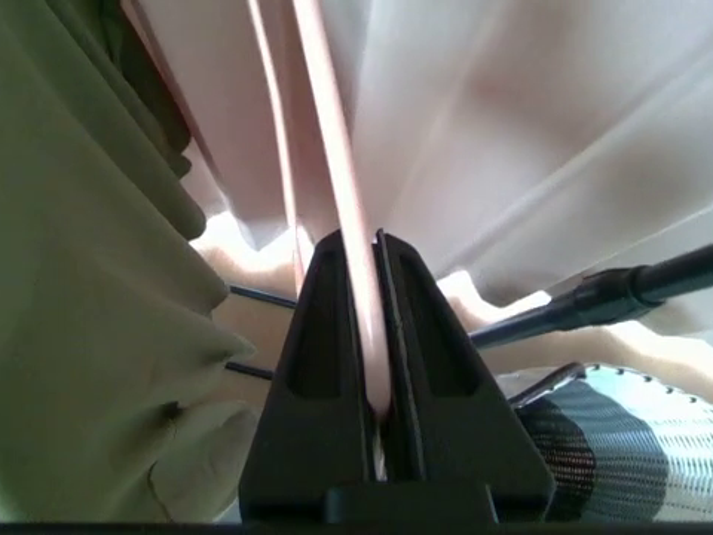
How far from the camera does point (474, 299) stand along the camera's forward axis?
1.043m

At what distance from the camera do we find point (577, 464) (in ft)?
3.056

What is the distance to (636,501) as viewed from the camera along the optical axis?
33.29 inches

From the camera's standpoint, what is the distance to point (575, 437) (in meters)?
0.923

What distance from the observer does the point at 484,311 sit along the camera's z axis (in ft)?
3.457

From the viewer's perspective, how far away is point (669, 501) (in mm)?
795

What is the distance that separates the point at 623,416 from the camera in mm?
812
